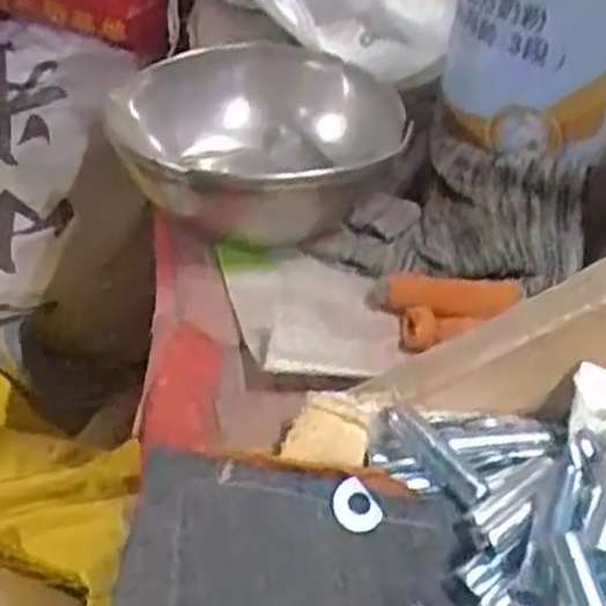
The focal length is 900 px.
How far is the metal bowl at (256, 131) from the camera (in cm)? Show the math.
Endpoints: (107, 135), (411, 135)
Physical size ~ 16.6 cm
Apparent size = 411 - 107 = 304 px
Depth = focal length * physical size / apparent size = 900 * 16.6 / 304 = 49.1 cm
